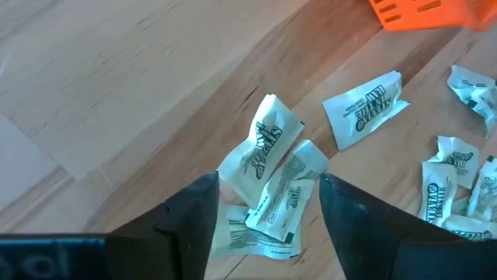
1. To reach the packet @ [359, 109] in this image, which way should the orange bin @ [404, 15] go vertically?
down
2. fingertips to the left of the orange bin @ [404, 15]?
yes
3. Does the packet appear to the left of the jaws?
no
